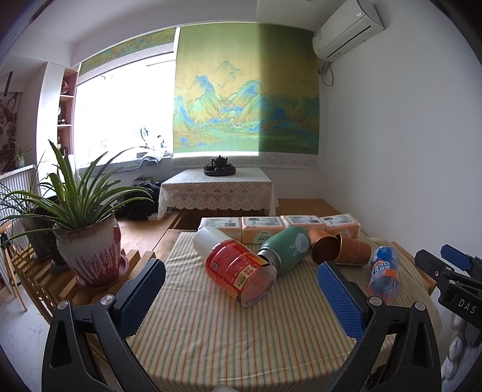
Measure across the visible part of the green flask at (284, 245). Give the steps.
True size ≈ 7.2 cm
Opposite edges: (274, 234), (298, 262)
Size in the image = √((298 - 274)² + (262 - 234)²) = 37 px
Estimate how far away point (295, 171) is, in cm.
179.0
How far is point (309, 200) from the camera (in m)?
1.84
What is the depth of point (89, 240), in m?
0.24
